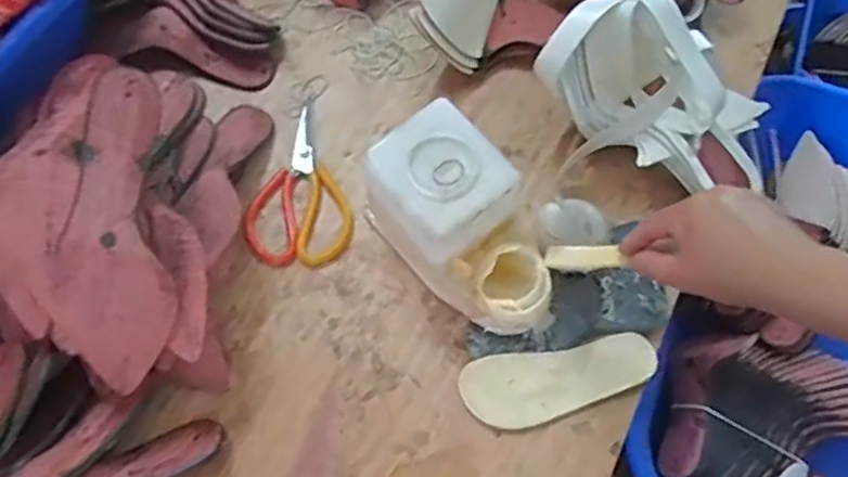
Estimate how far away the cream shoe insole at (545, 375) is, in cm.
64.0
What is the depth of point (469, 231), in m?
0.59
